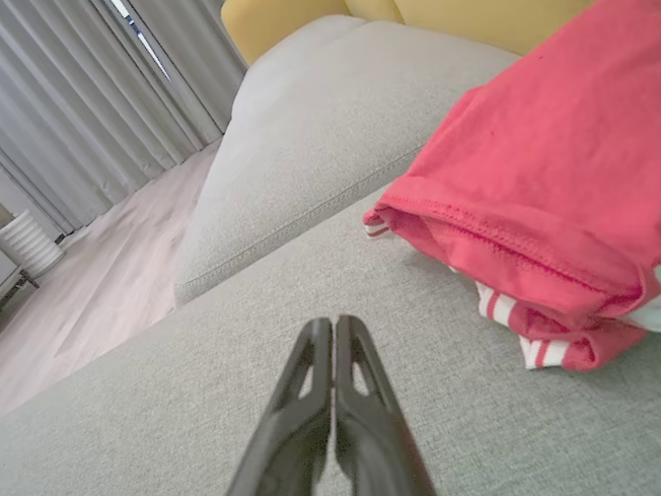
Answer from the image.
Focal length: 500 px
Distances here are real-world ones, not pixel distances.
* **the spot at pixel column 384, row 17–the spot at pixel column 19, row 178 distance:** 3.26 m
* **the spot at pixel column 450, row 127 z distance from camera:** 0.25 m
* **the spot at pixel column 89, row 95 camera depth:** 3.54 m
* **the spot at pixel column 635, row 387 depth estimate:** 0.16 m
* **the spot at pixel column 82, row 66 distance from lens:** 3.47 m
